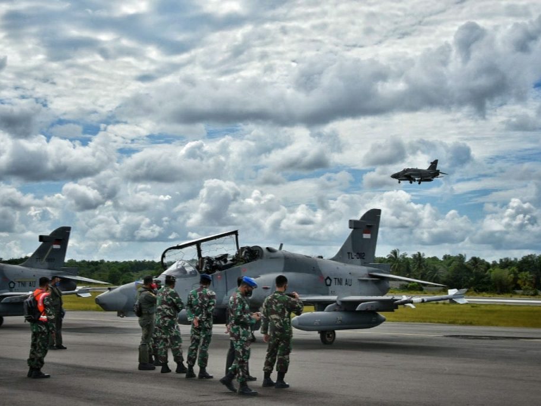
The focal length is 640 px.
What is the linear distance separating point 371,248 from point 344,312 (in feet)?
22.8

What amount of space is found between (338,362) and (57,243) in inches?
1055

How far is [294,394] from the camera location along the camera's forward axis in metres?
10.0

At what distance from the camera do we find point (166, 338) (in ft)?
41.2

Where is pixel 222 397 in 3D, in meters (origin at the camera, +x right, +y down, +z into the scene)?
(-0.73, 2.95, 9.65)

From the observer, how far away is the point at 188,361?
11786mm

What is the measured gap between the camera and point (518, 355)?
16.5 meters

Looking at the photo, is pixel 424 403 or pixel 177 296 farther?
pixel 177 296

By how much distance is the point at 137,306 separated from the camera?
1297 cm

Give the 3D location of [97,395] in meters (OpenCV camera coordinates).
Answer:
(-2.61, 2.91, 9.63)

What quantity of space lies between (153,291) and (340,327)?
7962 millimetres

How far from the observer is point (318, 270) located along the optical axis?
2254 centimetres

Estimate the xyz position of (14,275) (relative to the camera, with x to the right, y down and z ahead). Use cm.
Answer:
(-1289, 365, 3203)

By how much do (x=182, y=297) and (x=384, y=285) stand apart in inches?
349

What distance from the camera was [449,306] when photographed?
182ft

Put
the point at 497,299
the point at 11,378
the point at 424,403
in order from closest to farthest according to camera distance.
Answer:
the point at 424,403 < the point at 11,378 < the point at 497,299

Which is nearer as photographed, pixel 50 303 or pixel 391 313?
pixel 50 303

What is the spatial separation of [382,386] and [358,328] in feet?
30.6

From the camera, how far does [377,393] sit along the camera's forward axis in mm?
10168

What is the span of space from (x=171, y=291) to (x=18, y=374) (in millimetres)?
3238

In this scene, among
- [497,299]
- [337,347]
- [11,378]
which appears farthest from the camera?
[497,299]

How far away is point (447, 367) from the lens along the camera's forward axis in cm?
1400

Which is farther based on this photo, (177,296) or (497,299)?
(497,299)
